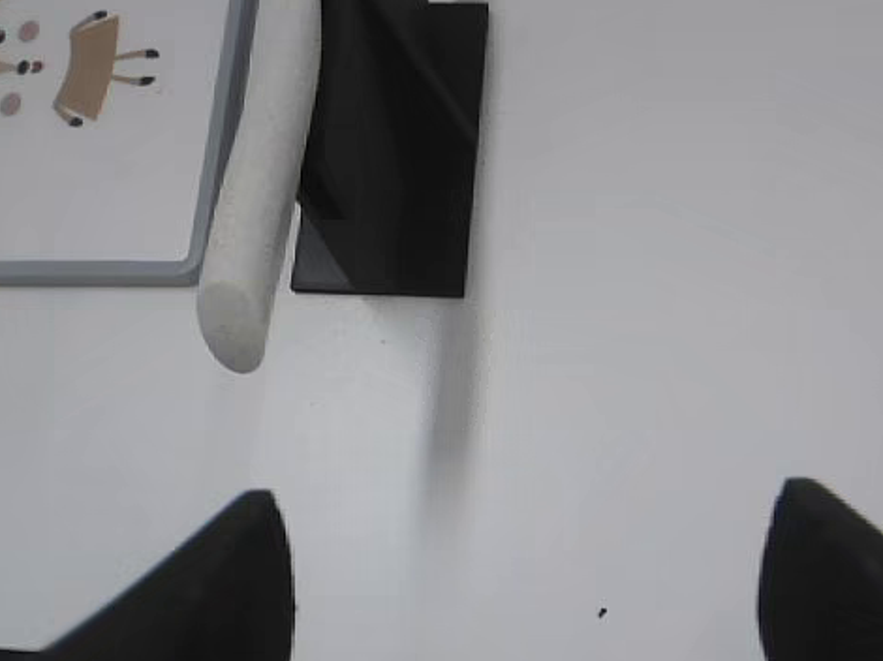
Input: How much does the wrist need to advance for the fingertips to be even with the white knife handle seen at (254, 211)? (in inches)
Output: 6.3
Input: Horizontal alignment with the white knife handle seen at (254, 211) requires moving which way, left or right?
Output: left
